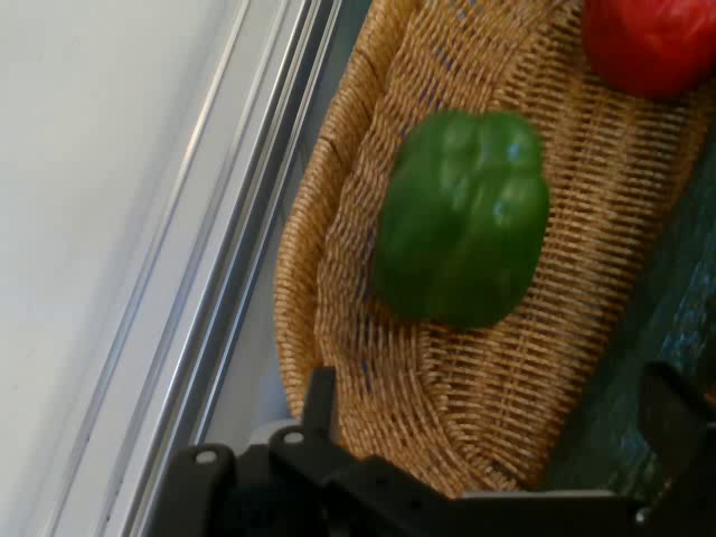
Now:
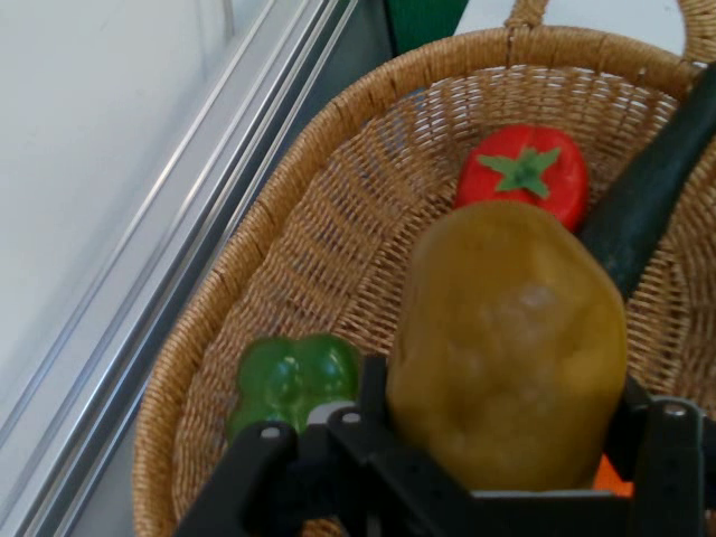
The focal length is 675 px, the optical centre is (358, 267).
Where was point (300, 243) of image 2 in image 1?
[404, 102]
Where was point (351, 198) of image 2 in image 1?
[452, 42]
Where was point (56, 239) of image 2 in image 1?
[120, 161]
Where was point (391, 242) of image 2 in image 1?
[503, 88]
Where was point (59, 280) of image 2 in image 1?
[132, 205]
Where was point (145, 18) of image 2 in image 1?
out of view
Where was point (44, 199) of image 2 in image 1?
[99, 116]
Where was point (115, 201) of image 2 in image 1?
[172, 113]
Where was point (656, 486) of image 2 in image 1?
on the gripper
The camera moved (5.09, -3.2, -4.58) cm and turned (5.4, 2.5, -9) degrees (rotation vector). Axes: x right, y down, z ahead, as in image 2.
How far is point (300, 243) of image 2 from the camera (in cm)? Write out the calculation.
Same point in image 1: (404, 102)
Lens distortion: small
Corrected for the turn = (404, 102) rotated by (-5.4, -2.5, 9) degrees = (394, 175)
Shift in x = 394 - 300 = 94 px
Pixels from centre = 394 - 358 = 36 px
Depth = (focal length * move right - pixels from centre * move ahead) / shift = (675 * 5.09 - 36 * (-4.58)) / 94 = (3435.75 - (-164.88)) / 94 = 3600.63 / 94 = 38.3 cm
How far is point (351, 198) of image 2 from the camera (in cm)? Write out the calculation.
Same point in image 1: (452, 42)
Lens distortion: small
Corrected for the turn = (452, 42) rotated by (-5.4, -2.5, 9) degrees = (448, 126)
Shift in x = 448 - 351 = 97 px
Pixels from centre = 448 - 358 = 90 px
Depth = (focal length * move right - pixels from centre * move ahead) / shift = (675 * 5.09 - 90 * (-4.58)) / 97 = (3435.75 - (-412.2)) / 97 = 3847.95 / 97 = 39.7 cm
